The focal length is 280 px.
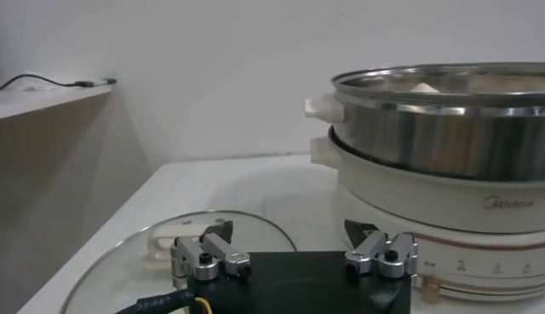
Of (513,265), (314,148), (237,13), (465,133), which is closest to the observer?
(465,133)

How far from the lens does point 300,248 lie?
395 millimetres

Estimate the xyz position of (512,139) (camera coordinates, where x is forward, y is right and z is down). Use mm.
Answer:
(215, 185, -16)

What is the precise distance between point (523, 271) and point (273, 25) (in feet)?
1.915

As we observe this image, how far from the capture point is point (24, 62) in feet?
2.163

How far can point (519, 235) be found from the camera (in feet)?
0.821

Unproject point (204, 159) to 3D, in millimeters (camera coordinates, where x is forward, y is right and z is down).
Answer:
(740, -186, -1)

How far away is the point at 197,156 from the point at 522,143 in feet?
2.155

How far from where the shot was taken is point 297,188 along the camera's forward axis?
55.7 centimetres

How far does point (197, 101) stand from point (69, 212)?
523 mm

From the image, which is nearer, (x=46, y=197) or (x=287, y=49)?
(x=287, y=49)

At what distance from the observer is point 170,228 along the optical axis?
0.341 metres

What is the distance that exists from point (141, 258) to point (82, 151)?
19.57 inches

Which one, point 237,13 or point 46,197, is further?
point 46,197

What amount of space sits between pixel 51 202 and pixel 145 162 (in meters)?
0.323

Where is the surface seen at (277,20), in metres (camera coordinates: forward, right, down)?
(0.609, 0.004, -0.304)

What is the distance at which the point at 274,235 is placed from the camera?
1.368ft

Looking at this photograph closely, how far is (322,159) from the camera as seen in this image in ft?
1.160

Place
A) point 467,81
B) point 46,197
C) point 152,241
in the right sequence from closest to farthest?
point 152,241 < point 467,81 < point 46,197

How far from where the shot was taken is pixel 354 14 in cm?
59.8

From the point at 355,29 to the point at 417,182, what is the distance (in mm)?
466

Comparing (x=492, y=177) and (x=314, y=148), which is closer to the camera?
(x=492, y=177)

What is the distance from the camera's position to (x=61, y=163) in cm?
75.1
